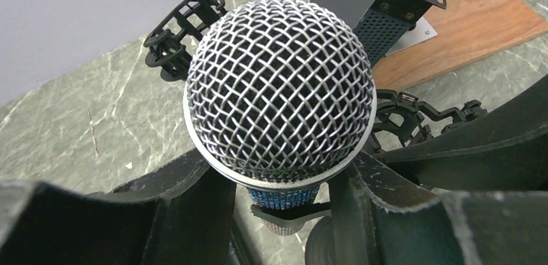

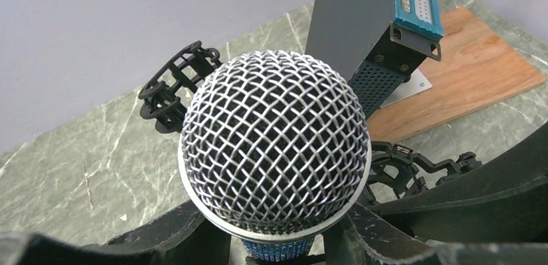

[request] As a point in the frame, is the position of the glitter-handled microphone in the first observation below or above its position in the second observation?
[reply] Above
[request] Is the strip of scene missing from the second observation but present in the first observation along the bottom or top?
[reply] Bottom
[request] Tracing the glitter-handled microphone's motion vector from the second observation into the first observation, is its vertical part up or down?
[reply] Up
